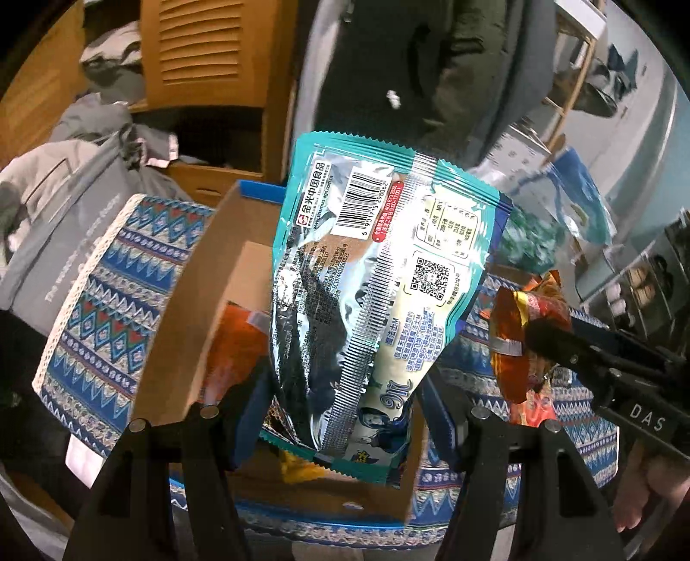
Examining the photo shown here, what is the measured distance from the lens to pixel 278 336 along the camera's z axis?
0.101m

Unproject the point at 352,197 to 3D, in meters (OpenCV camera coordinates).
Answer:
(0.004, -0.036, 0.098)

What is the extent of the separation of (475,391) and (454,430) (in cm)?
29.3

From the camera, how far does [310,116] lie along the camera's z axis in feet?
1.573

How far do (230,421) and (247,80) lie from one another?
645 millimetres

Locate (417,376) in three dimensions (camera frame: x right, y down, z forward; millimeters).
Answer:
(29, 33, 96)

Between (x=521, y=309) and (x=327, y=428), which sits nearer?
(x=327, y=428)

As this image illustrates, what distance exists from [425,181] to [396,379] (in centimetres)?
7.9

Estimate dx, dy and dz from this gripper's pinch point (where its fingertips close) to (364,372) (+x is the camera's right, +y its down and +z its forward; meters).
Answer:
(0.008, -0.005, -0.036)

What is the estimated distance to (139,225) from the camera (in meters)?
0.330

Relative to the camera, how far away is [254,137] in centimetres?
72.4

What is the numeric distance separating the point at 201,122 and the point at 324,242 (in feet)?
3.098

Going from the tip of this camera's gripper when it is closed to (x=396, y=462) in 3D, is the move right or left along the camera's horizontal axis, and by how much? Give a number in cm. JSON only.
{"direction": "right", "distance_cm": 2.5}

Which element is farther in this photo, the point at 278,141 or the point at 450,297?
the point at 278,141

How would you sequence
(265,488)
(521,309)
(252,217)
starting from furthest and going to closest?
(252,217) → (265,488) → (521,309)

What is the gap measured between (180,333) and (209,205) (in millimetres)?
696

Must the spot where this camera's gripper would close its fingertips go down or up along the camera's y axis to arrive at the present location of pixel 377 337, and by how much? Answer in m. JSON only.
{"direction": "up", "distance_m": 0.018}

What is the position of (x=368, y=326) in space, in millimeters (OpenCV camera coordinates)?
(9, 13, 94)

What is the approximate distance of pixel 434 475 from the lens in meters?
0.235

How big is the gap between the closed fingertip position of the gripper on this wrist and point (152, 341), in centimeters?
15.8

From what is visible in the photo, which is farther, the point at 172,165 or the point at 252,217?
the point at 172,165

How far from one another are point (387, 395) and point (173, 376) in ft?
0.712

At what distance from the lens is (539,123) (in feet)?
1.796

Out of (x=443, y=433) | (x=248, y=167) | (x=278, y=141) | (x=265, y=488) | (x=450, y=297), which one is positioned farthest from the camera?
(x=248, y=167)

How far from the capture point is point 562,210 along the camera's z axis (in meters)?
0.399

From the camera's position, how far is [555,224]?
17.24 inches

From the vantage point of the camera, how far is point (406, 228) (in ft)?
0.313
